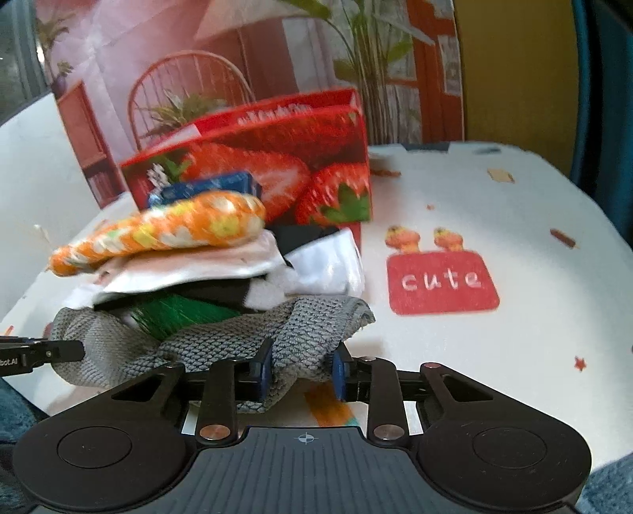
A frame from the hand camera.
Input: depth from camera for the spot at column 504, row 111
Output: 49.3 cm
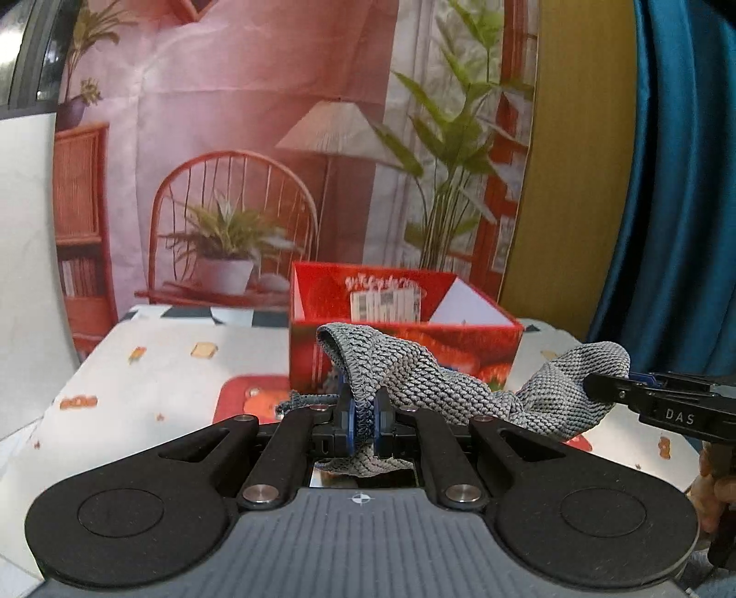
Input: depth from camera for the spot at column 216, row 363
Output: 45.8 cm
